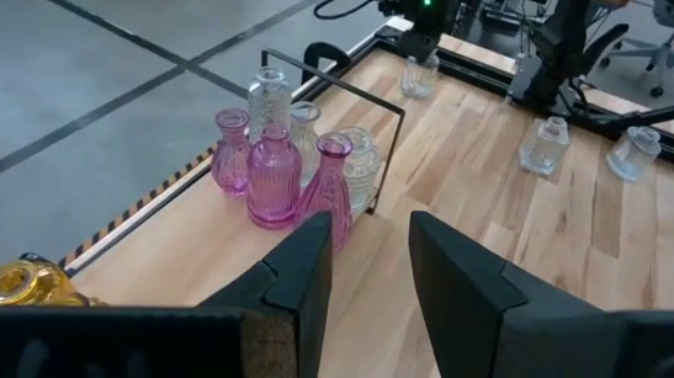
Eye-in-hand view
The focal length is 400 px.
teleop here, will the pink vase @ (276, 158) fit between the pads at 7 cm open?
Yes.
